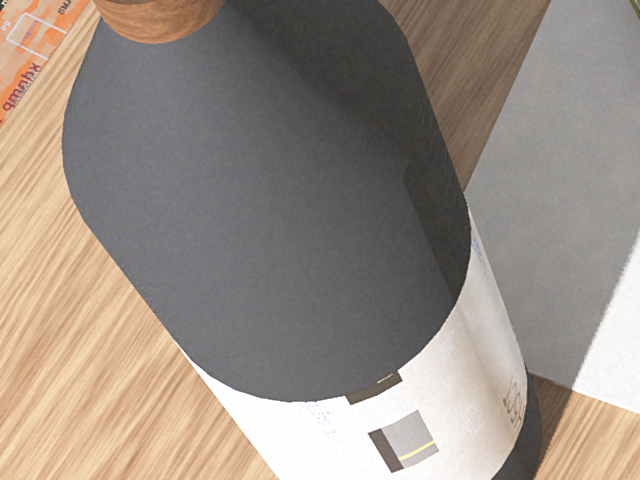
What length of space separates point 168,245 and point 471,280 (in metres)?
0.11

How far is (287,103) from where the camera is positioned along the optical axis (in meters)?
0.46

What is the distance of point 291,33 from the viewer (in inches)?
17.97

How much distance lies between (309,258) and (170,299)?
0.04 meters

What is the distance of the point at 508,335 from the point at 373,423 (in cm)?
7.1

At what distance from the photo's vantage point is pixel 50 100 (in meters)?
0.79

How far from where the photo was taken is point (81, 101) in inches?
18.91

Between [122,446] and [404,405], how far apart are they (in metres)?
0.19

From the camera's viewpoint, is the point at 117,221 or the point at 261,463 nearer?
the point at 117,221

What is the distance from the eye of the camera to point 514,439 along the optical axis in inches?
25.63

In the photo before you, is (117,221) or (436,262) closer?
(117,221)

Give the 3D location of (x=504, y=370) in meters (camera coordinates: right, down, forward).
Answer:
(0.054, 0.038, 0.618)

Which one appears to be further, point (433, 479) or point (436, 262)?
point (433, 479)

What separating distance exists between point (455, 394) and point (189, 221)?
0.461ft

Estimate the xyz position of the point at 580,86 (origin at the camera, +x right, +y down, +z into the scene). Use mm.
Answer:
(92, -54, 744)

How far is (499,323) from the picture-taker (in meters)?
0.60

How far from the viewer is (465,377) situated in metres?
0.58

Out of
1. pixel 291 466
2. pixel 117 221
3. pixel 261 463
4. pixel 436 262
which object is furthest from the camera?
pixel 261 463

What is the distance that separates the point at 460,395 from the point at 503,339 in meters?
0.03

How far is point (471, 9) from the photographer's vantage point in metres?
0.77

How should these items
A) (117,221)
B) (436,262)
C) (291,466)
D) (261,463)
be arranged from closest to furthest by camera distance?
(117,221), (436,262), (291,466), (261,463)

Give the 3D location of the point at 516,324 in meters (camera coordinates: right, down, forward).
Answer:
(0.067, 0.029, 0.712)

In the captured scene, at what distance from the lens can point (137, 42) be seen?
0.44 metres
